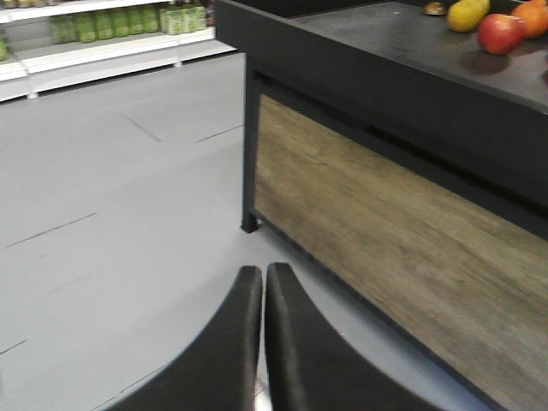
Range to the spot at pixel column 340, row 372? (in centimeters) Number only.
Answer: 7.5
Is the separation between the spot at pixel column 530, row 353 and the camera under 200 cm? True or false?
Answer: true
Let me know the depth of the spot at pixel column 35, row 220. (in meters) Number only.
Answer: 1.540
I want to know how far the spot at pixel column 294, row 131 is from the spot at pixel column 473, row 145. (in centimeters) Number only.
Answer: 51.1
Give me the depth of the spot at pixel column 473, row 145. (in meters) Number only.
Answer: 0.674
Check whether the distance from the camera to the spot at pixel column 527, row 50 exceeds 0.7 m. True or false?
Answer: true
